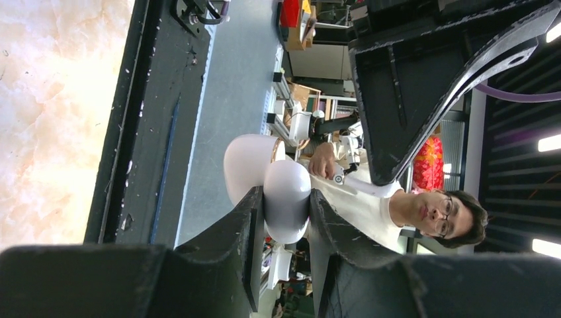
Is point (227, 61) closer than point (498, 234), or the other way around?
point (227, 61)

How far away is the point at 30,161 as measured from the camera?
207 mm

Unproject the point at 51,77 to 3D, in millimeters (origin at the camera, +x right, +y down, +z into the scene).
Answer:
(-177, -62, 215)

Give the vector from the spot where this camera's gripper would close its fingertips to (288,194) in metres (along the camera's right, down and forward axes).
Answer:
(0.002, -0.004, -0.022)

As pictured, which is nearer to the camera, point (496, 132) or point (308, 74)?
point (496, 132)

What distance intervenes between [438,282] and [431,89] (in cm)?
15.6

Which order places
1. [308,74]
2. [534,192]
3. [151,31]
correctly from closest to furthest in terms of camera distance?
[151,31], [534,192], [308,74]

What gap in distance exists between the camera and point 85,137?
0.250m

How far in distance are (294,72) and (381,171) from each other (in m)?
5.174

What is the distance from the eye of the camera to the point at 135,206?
1.066 feet

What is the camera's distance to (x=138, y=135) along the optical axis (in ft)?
1.035

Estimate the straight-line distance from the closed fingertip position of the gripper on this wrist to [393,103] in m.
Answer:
0.085

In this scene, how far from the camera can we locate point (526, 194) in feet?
9.945

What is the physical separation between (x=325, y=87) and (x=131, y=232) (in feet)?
16.615

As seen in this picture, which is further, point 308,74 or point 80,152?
point 308,74

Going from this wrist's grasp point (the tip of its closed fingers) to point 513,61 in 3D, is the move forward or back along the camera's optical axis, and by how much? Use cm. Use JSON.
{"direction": "forward", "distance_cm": 2.5}

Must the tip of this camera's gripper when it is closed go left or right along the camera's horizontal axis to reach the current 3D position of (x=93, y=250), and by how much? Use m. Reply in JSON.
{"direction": "left", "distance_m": 0.023}

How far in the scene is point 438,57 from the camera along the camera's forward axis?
0.163 meters

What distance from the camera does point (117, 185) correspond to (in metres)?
0.299

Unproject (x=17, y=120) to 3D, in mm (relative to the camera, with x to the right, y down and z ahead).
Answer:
(-185, -27, 196)

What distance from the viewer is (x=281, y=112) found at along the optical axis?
37.04 inches

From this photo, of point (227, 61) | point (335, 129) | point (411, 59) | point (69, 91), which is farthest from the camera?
point (335, 129)

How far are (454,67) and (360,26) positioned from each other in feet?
0.188

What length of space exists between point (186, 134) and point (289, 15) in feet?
2.037

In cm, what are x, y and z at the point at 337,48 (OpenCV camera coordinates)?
(84.3, -177.7, 457.4)

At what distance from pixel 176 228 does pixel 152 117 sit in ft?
0.550

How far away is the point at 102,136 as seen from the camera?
0.883ft
